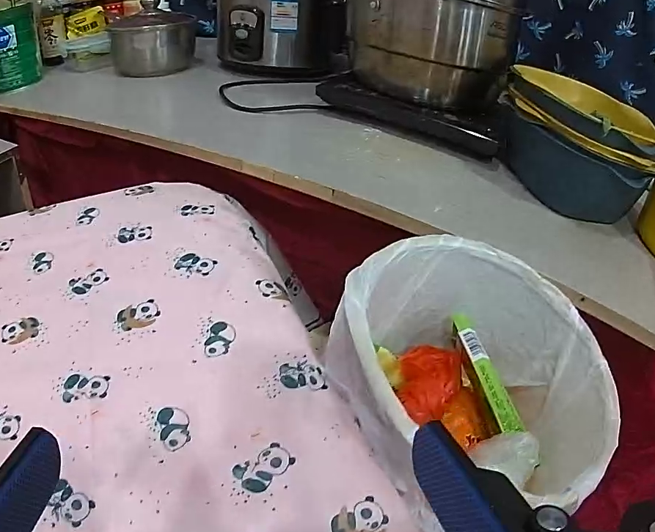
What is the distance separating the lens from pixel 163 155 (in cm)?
57.8

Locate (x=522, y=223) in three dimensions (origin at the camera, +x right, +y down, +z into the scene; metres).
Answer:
(0.226, -0.051, 0.483)

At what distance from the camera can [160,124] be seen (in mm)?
575

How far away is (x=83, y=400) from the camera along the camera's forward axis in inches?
10.39

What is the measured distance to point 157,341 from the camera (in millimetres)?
316

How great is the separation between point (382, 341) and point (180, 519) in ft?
0.912

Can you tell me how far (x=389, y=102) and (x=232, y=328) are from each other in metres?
0.430

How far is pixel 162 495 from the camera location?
0.730 feet

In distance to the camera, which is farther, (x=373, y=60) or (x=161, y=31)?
(x=161, y=31)

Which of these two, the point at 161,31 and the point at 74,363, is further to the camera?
the point at 161,31

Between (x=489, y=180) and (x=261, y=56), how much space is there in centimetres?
46.9

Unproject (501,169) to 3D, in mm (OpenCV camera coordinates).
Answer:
(250, -136, 597)

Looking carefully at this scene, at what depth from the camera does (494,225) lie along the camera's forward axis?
0.464 m

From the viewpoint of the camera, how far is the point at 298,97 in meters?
0.713

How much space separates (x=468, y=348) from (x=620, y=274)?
0.223m

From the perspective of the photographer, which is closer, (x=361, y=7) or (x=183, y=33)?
(x=361, y=7)

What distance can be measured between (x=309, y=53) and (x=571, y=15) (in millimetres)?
551

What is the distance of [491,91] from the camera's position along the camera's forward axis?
2.049 ft

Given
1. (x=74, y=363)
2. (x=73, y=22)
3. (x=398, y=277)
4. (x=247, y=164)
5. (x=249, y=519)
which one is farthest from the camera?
(x=73, y=22)

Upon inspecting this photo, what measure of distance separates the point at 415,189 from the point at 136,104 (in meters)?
0.454

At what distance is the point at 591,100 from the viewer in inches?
22.71

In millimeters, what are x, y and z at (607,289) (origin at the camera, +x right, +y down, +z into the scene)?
(300, 19, 411)

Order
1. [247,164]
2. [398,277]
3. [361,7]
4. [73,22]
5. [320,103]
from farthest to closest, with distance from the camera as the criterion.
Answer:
1. [73,22]
2. [320,103]
3. [361,7]
4. [247,164]
5. [398,277]
